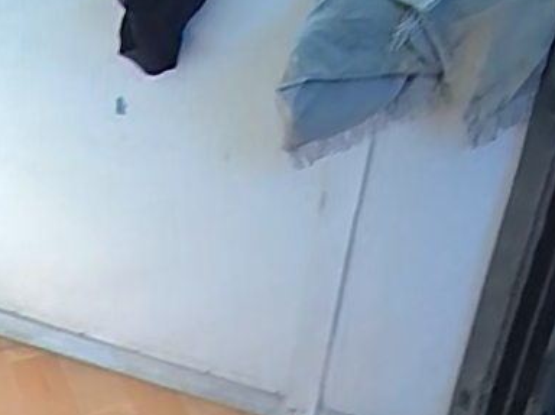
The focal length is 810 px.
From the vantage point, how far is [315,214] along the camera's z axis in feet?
5.342

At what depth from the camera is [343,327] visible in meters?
1.676

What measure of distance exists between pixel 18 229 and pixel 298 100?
867 mm

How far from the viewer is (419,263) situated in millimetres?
1568

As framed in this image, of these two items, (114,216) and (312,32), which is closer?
(312,32)

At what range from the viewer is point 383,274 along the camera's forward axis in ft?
5.287

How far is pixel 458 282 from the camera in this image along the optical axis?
61.10 inches

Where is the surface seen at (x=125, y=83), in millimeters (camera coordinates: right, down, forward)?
(-297, -243, 1624)

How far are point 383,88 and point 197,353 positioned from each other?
30.09 inches

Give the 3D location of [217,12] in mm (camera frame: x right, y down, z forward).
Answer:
(-105, -345, 1463)

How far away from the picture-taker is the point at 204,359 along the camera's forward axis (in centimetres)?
178.0

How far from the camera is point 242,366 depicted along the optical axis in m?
1.761

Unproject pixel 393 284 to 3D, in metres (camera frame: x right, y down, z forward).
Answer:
(0.232, 0.153, 1.611)

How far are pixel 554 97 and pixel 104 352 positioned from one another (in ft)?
3.685

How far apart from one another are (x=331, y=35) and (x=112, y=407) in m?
0.967

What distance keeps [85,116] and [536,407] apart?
1.081m

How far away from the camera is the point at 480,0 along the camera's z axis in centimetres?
123.1

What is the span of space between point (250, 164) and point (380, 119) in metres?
0.341

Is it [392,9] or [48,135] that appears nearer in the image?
[392,9]

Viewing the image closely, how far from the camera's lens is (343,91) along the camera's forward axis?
1325 millimetres

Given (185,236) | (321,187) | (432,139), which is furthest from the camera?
(185,236)

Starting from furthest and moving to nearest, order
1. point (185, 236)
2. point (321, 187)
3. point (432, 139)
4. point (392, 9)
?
point (185, 236), point (321, 187), point (432, 139), point (392, 9)

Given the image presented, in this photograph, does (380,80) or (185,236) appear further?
(185,236)
